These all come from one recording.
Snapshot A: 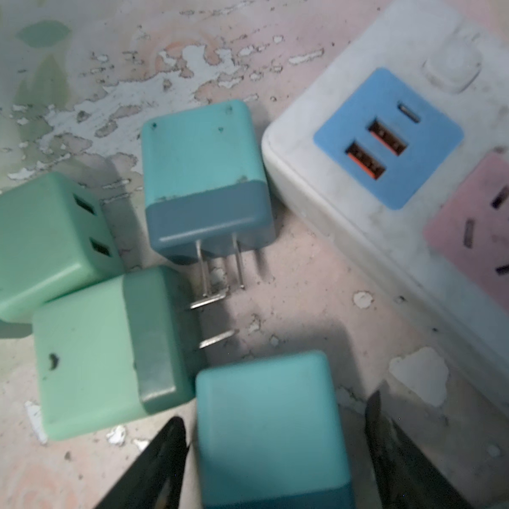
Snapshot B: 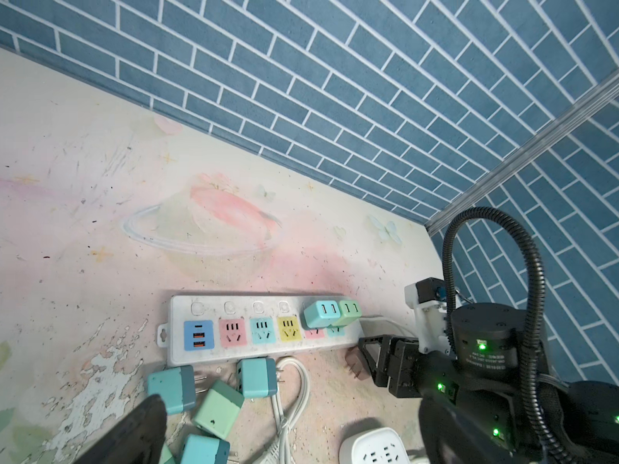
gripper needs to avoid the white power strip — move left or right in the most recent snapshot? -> right
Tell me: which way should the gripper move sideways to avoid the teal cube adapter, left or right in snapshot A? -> right
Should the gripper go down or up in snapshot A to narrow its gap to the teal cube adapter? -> up
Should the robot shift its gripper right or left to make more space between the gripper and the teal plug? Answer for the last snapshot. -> right
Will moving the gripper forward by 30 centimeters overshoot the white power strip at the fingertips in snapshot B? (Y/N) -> Y
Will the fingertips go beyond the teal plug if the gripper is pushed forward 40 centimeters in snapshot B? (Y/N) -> Y
